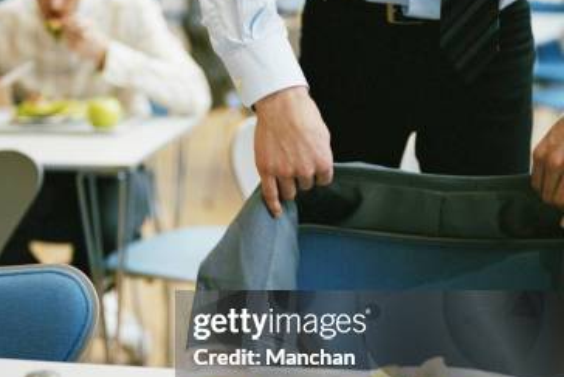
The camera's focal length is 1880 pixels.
Q1. the depth at the black trousers at (416, 89)? Give it in m. Leave out the unit.
A1. 3.01

